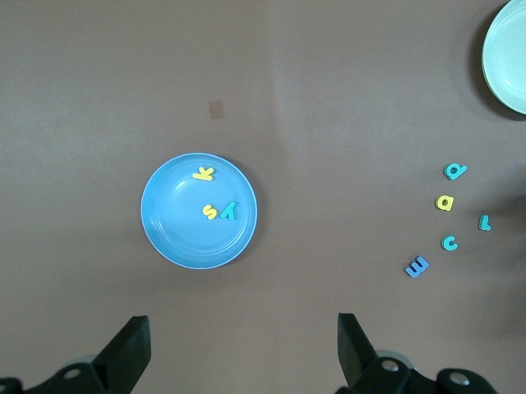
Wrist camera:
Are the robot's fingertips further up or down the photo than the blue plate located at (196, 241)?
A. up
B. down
B.
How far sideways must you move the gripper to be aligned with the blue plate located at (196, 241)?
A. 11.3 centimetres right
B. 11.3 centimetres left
B.
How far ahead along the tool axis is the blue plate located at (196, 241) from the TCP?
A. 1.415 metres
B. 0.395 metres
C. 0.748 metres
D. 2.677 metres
B.
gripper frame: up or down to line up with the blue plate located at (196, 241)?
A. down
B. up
A.
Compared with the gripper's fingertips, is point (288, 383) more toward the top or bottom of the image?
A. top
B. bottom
B.
